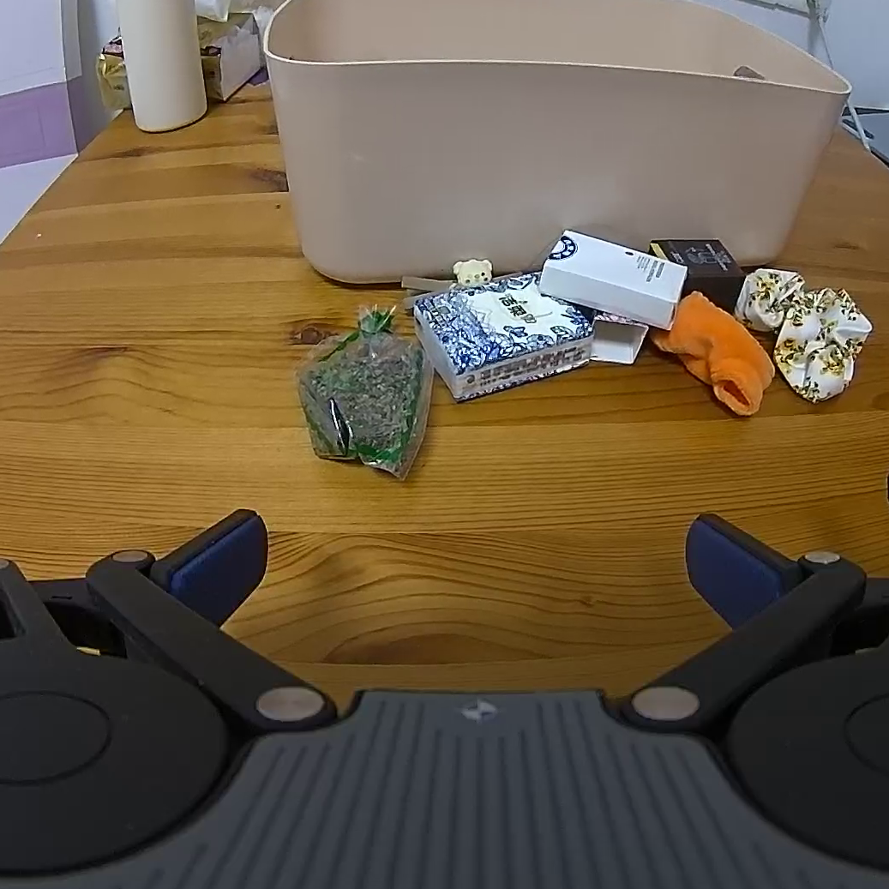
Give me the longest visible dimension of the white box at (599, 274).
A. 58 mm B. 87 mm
A
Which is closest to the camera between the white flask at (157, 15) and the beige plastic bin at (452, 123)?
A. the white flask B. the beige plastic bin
B
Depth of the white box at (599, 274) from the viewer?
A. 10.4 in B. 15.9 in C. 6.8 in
A
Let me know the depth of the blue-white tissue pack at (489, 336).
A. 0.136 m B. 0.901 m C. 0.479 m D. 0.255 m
D
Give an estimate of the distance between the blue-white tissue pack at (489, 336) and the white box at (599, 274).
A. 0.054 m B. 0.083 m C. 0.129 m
A
